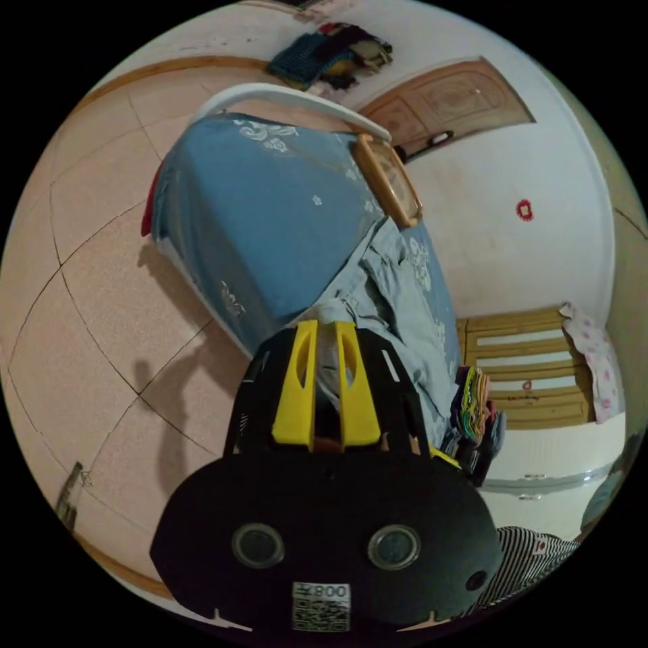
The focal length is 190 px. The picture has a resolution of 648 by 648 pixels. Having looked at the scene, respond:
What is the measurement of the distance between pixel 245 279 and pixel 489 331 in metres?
3.623

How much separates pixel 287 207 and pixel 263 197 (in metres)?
0.054

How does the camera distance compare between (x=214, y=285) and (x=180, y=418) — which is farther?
(x=180, y=418)

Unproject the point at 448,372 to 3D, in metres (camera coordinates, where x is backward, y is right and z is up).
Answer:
(-1.072, 0.806, -0.289)

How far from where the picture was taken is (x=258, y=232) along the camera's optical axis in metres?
0.302

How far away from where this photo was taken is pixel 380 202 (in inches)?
24.49

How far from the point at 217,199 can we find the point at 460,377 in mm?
1709

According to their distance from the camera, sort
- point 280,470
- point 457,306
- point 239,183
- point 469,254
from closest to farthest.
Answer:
point 280,470 < point 239,183 < point 469,254 < point 457,306

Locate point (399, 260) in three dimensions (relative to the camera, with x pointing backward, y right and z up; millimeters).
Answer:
(-613, 259, 241)

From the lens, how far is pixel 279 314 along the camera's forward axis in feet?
1.122

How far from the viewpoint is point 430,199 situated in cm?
215.0

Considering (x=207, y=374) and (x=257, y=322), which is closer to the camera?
(x=257, y=322)

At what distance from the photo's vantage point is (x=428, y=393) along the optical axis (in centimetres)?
76.1

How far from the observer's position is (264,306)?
1.121 ft

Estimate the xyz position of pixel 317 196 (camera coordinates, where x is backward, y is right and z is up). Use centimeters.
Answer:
(-39.9, -2.0, 32.3)

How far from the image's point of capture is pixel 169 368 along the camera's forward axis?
619 mm

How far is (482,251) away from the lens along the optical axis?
2.169 metres

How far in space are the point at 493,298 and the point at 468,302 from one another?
48.1cm

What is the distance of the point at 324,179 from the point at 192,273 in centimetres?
43.5

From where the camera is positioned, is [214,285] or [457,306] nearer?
[214,285]

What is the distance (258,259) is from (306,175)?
27.6 cm

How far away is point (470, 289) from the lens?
2.660 m

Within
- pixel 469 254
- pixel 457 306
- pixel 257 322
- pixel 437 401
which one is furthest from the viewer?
pixel 457 306
